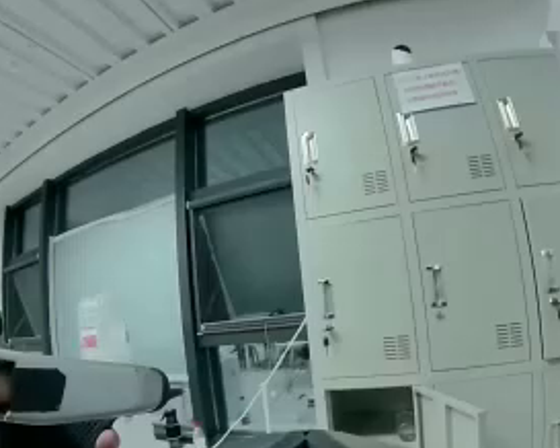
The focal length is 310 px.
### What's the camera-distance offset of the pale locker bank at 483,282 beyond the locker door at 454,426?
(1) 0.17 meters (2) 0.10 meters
1

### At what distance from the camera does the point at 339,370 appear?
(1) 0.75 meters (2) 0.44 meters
1

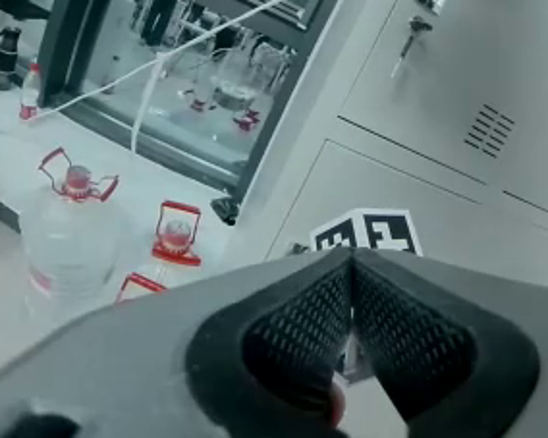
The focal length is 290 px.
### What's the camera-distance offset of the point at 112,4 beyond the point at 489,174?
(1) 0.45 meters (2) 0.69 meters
2

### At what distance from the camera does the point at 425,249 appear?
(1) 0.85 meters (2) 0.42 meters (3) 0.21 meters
2

